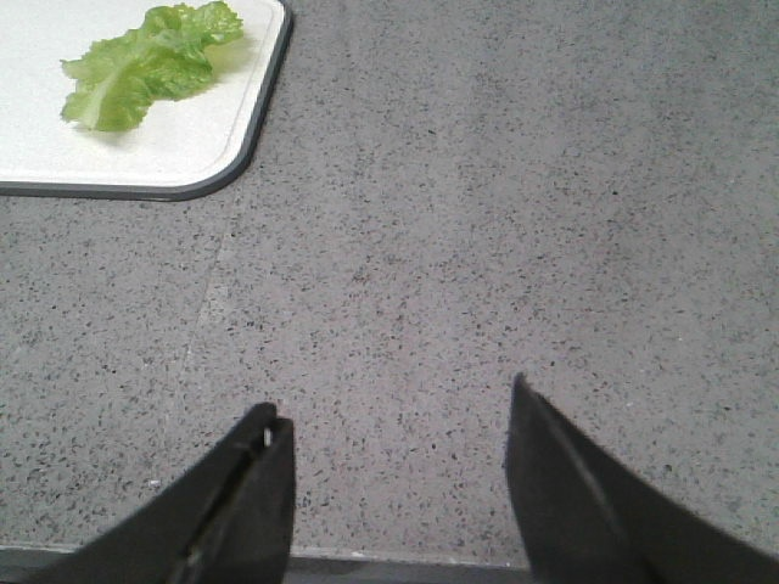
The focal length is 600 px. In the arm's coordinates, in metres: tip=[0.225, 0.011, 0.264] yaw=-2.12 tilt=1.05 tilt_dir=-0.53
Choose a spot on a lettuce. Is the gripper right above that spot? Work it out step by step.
Lettuce: pixel (158, 61)
Where the gripper would land: below the image
Gap right in the image ≈ -0.169 m
Gap up in the image ≈ 0.343 m
Image right, in the arm's axes = (cos(yaw), sin(yaw)) = (cos(-2.12), sin(-2.12)) = (-0.522, -0.853)
Image up, in the arm's axes = (-sin(yaw), cos(yaw)) = (0.853, -0.522)
Move = gap right * image right + gap up * image up = -0.169 * (-0.522, -0.853) + 0.343 * (0.853, -0.522) = (0.381, -0.035) m
New position = tip + move = (0.225, 0.011) + (0.381, -0.035) = (0.606, -0.024) m
Distance to move = sqrt(0.381^2 + (-0.035)^2) = 0.383 m
Lined up (within 0.02 m)? 0.383 >= 0.02, so no
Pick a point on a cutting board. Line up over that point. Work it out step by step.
Cutting board: pixel (192, 142)
Where the gripper would land: below the image
Gap right in the image ≈ -0.137 m
Gap up in the image ≈ 0.274 m
Image right, in the arm's axes = (cos(yaw), sin(yaw)) = (cos(-2.12), sin(-2.12)) = (-0.522, -0.853)
Image up, in the arm's axes = (-sin(yaw), cos(yaw)) = (0.853, -0.522)
Move = gap right * image right + gap up * image up = -0.137 * (-0.522, -0.853) + 0.274 * (0.853, -0.522) = (0.305, -0.026) m
New position = tip + move = (0.225, 0.011) + (0.305, -0.026) = (0.530, -0.015) m
Distance to move = sqrt(0.305^2 + (-0.026)^2) = 0.306 m
Lined up before moving (within 0.02 m)? 0.306 >= 0.02, so no
